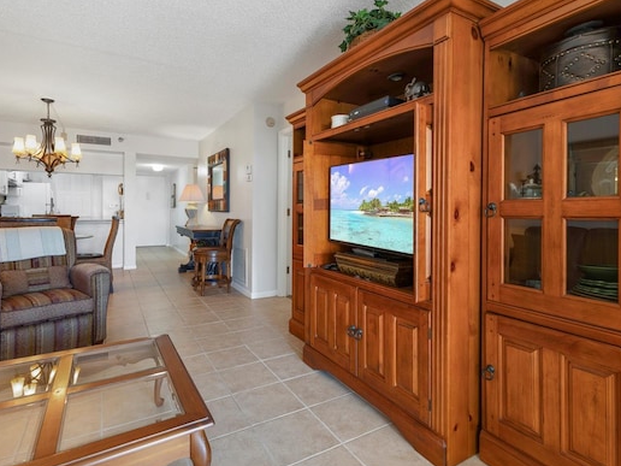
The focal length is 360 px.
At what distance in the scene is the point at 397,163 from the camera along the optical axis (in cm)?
196

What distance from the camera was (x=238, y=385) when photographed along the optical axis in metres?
2.29

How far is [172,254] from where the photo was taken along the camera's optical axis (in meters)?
8.77

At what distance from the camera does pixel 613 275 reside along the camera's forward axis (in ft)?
4.22

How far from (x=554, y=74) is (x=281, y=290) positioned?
3864mm

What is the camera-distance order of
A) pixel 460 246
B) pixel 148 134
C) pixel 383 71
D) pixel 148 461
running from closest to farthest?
pixel 148 461 < pixel 460 246 < pixel 383 71 < pixel 148 134

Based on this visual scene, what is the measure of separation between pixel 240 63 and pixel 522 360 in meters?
3.26

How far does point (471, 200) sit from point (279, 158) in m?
3.40

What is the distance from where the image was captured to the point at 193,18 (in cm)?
258

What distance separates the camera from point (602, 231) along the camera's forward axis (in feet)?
4.28

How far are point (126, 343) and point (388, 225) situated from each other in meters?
1.58

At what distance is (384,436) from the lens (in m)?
1.81

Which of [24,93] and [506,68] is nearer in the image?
[506,68]

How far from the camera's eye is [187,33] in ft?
9.19

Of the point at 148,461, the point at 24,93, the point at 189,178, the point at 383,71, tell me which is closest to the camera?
the point at 148,461

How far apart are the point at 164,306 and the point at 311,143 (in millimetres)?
2840

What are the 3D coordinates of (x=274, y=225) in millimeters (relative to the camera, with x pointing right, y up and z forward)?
(-485, 98, 4806)

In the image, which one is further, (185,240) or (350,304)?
(185,240)

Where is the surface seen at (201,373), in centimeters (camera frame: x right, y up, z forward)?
(-76, -98, 245)

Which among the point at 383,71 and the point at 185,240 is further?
the point at 185,240

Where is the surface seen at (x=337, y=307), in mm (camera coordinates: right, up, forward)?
(172, -478, 2282)

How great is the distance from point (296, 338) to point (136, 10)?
2.82 m

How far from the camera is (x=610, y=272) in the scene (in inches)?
50.8
